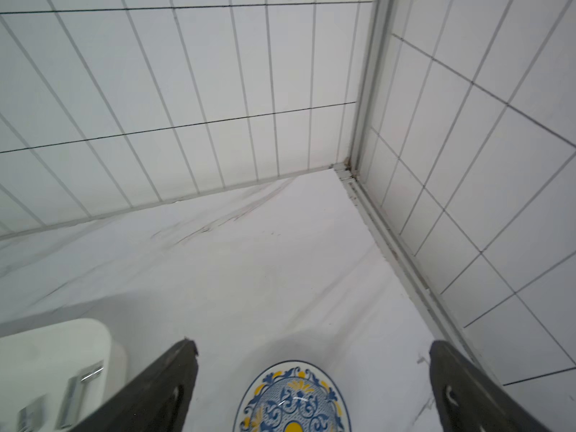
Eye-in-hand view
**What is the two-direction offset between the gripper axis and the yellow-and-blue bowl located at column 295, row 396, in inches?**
Move 0.9 inches to the left and 8.3 inches down.

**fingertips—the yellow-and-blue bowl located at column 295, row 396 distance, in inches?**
I'd put it at 9.3 inches.

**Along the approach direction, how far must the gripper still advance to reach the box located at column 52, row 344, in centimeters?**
14.5 centimeters in the pointing direction.

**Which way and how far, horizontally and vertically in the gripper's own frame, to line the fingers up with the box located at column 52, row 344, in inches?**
To center the box located at column 52, row 344 on the tool axis, the gripper moves 13.4 inches to the left and 7.5 inches down.

